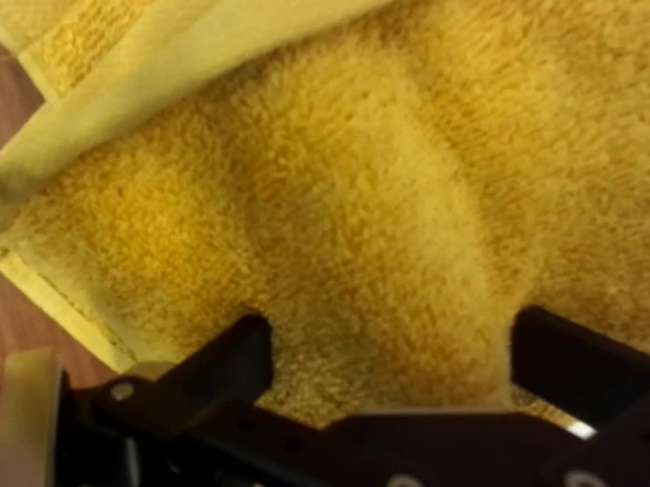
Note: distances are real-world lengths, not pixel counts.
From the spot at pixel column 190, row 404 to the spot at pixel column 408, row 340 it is 6 centimetres.
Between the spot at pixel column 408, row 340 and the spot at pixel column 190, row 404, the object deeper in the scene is the spot at pixel column 408, row 340.
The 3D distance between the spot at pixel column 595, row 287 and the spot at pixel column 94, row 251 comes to 14 centimetres.
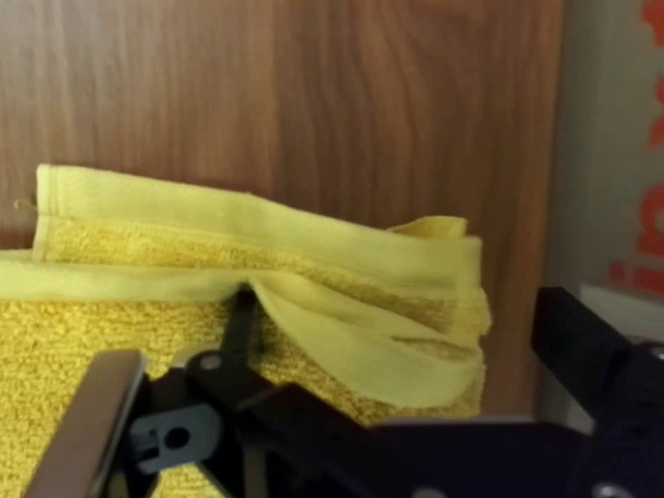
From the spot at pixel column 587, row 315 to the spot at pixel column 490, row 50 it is 9 centimetres.
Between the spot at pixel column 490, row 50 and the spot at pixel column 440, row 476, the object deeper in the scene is the spot at pixel column 490, row 50.
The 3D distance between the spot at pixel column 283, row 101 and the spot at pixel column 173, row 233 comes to 5 centimetres.
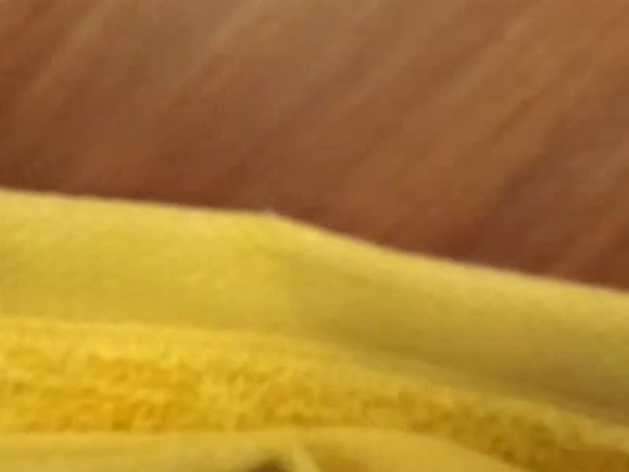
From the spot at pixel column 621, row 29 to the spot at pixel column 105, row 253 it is 7 centimetres.
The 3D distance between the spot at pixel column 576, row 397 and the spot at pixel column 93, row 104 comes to 7 centimetres.
